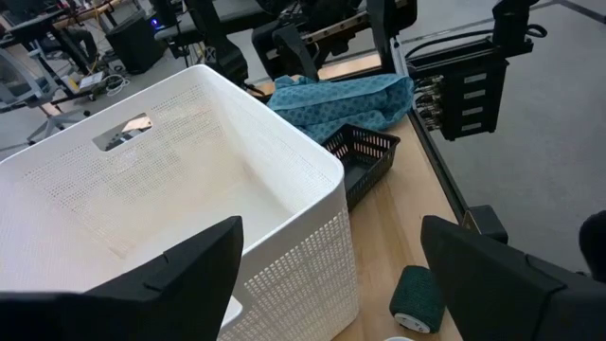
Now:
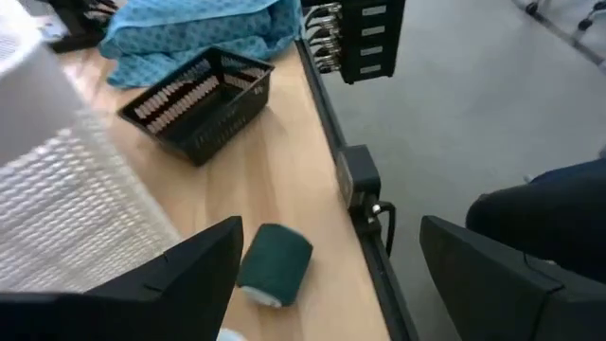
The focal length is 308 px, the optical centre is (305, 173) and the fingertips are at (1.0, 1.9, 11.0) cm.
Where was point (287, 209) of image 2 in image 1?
[419, 254]
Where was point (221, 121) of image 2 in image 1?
[361, 184]
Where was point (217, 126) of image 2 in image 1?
[359, 188]
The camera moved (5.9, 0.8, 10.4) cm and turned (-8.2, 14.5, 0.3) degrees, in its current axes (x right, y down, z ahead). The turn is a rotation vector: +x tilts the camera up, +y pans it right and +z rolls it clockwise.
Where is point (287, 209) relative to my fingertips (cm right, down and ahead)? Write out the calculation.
In image 1: (419, 254)
Lens distortion: small
Corrected for the turn = (419, 254) rotated by (8.2, -14.5, -0.3) degrees = (335, 205)
Parallax in x = 335 - 287 = 48 px
Pixels from centre = 335 - 305 = 30 px
Depth = (focal length * move right - pixels from centre * move ahead) / parallax = (308 * 5.9 - 30 * 10.4) / 48 = (1817.2 - 312) / 48 = 1505.2 / 48 = 31.4 cm
Right of the camera = (x - centre x) * depth / focal length = (287 - 305) * 31.4 / 308 = -1.8 cm
Down from the camera = (y - centre y) * depth / focal length = (209 - 173) * 31.4 / 308 = 3.7 cm
From the fingertips = (right, down, depth) - fingertips = (-1.8, 3.7, 31.4) - (1.0, 1.9, 11.0) = (-2.8, 1.8, 20.4) cm
If I closed now, would that point be between the fingertips? no
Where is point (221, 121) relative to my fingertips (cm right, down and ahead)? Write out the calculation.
In image 1: (361, 184)
Lens distortion: small
Corrected for the turn = (361, 184) rotated by (8.2, -14.5, -0.3) degrees = (282, 140)
Parallax in x = 282 - 221 = 61 px
Pixels from centre = 282 - 305 = -23 px
Depth = (focal length * move right - pixels from centre * move ahead) / parallax = (308 * 5.9 - (-23) * 10.4) / 61 = (1817.2 - (-239.2)) / 61 = 2056.4 / 61 = 33.7 cm
Right of the camera = (x - centre x) * depth / focal length = (221 - 305) * 33.7 / 308 = -9.2 cm
Down from the camera = (y - centre y) * depth / focal length = (121 - 173) * 33.7 / 308 = -5.7 cm
From the fingertips = (right, down, depth) - fingertips = (-9.2, -5.7, 33.7) - (1.0, 1.9, 11.0) = (-10.2, -7.6, 22.7) cm
If I closed now, would that point be between the fingertips? no
